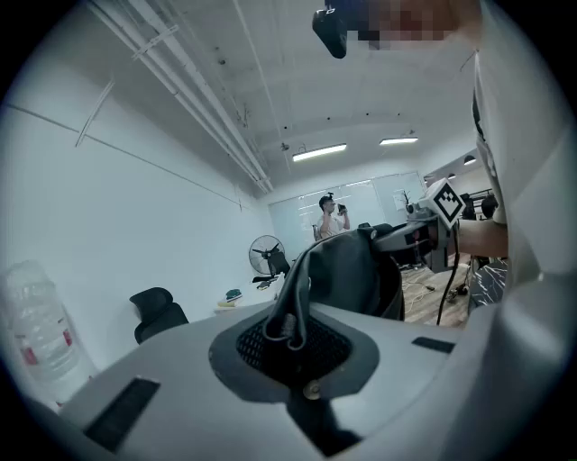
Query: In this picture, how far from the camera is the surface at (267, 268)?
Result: 293.8 cm
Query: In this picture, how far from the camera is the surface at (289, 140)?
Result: 306.2 cm
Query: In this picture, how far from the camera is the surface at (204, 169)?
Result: 165.9 cm
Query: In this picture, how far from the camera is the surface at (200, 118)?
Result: 108.1 cm
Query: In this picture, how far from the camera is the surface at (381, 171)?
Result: 373.1 cm
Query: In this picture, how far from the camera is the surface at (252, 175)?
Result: 272.5 cm
